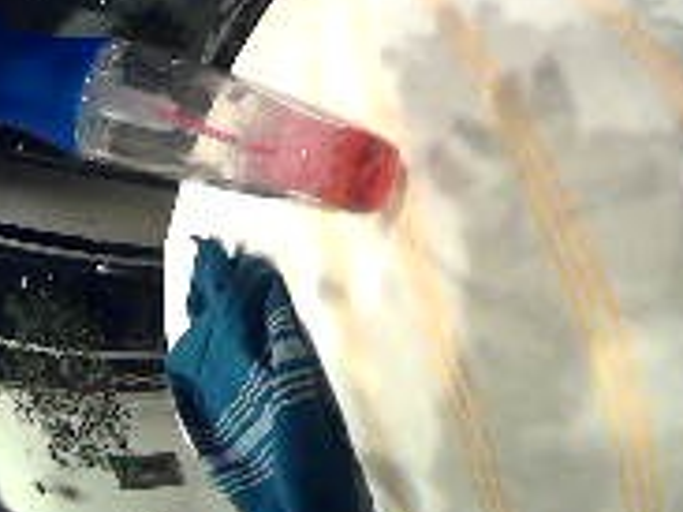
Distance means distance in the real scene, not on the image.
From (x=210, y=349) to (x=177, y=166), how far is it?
201 mm

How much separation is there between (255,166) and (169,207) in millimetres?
2964

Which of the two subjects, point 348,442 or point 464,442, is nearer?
point 464,442

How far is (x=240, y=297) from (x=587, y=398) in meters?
0.222

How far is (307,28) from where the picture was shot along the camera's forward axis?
11.36 inches

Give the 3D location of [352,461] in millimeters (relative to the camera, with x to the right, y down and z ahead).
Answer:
(0, 130, 161)

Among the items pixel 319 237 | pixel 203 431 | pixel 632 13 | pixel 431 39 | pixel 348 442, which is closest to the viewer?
pixel 632 13

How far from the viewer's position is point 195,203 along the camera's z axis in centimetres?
64.9

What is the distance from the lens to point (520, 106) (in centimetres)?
9.3

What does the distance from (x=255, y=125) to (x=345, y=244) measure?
0.097 m

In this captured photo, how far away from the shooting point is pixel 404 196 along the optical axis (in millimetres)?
143

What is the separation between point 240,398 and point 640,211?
291 millimetres

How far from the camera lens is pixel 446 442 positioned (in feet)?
0.380

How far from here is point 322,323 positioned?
0.195m

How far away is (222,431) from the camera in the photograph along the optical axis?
0.248 m

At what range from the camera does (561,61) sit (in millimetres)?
76

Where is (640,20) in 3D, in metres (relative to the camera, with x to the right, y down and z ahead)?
(0.114, -0.095, 0.044)

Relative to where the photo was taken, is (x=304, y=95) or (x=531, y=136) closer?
(x=531, y=136)

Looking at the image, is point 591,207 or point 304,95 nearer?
point 591,207

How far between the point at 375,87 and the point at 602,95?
0.141m

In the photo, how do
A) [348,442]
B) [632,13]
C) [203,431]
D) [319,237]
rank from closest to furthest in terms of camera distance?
[632,13] < [348,442] < [319,237] < [203,431]

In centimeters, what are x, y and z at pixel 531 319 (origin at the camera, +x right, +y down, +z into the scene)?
(6.9, 2.6, 8.9)

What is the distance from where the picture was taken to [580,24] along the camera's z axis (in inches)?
2.61
